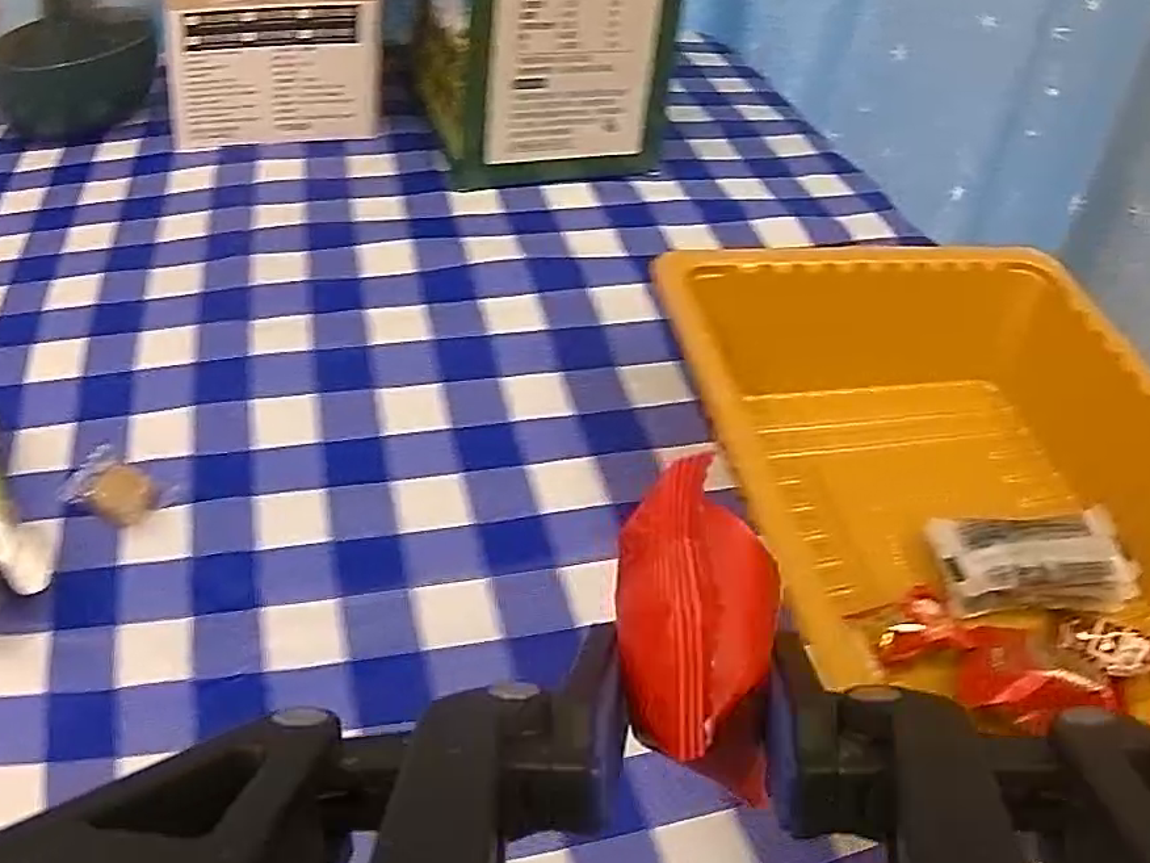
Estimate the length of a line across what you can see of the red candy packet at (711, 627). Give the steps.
Actual span: about 2.1 cm
Edge pixels: (618, 622), (774, 631)
Span in the image = sqrt((774 - 618)^2 + (631 - 622)^2) = 156 px
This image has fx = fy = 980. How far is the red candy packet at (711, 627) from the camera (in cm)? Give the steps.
Depth = focal length * actual span / span in the image = 980 * 2.1 / 156 = 13.2 cm
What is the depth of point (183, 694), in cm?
28.8
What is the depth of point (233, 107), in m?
0.533
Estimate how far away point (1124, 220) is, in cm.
102.6
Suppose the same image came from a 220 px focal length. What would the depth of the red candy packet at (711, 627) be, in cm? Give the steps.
Depth = focal length * actual span / span in the image = 220 * 2.1 / 156 = 3.0 cm
